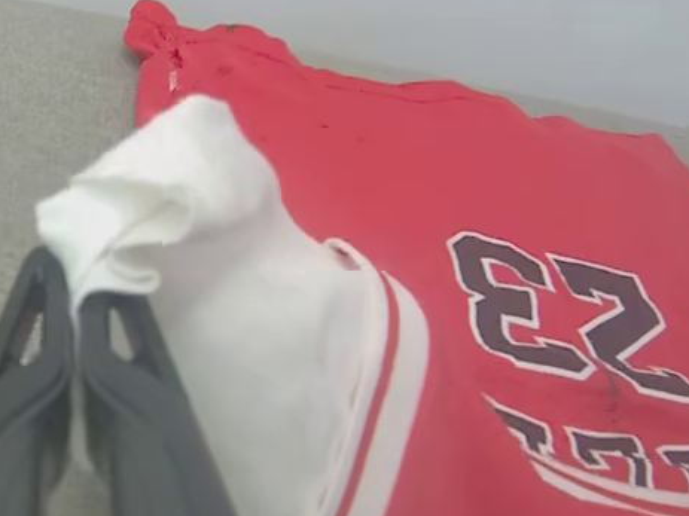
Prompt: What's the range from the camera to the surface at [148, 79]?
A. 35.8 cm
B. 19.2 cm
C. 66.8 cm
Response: A. 35.8 cm

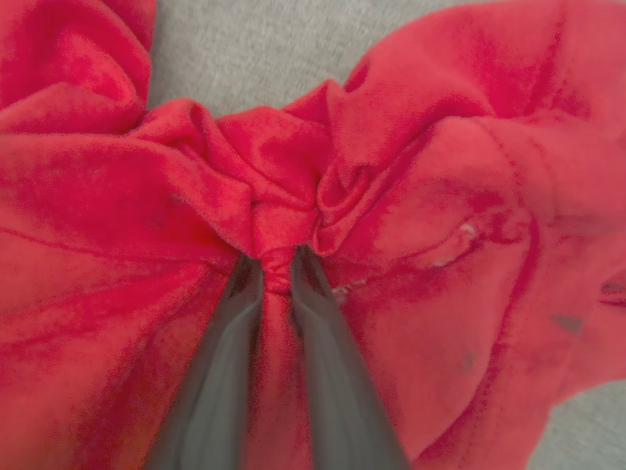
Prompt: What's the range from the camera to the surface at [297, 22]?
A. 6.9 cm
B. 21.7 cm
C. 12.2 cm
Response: C. 12.2 cm

